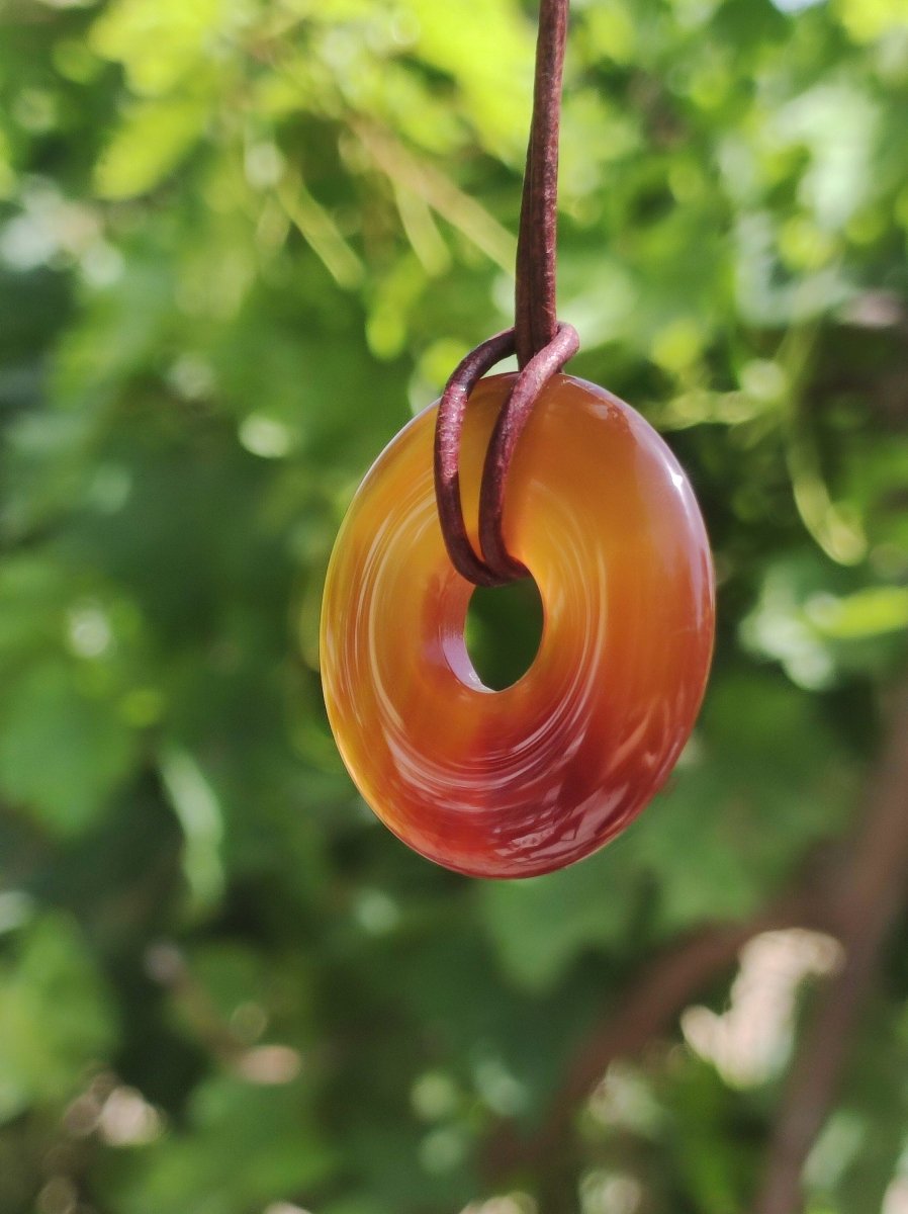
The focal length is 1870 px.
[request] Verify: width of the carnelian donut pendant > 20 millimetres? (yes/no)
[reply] yes
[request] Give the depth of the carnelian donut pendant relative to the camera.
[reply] Around 143 millimetres.
